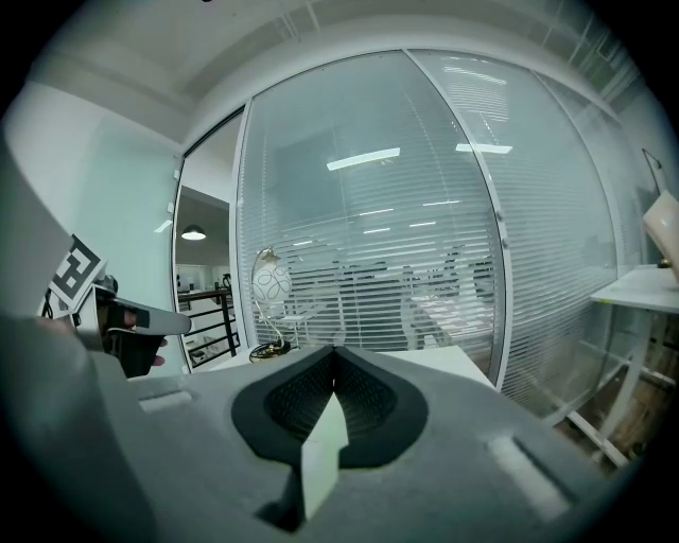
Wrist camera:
(1) Is the camera more than 8 inches away from the spot at x=451, y=282? Return a boolean.
Solution: True
(2) The spot at x=451, y=292 is how far from the camera? I need it in inches.
Solution: 17.6 inches
(3) For this image, determine the depth of the spot at x=360, y=275. I need it in inches.
Solution: 20.7 inches
